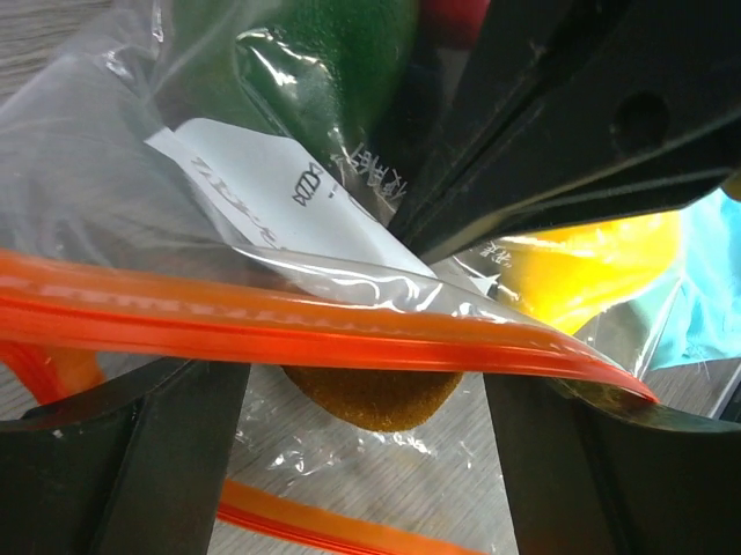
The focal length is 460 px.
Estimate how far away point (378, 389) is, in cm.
12.5
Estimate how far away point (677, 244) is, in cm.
18.5
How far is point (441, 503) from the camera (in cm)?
19.6
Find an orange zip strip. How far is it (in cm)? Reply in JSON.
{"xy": [54, 303], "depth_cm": 6.7}
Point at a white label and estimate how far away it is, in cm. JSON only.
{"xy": [263, 182], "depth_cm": 10.0}
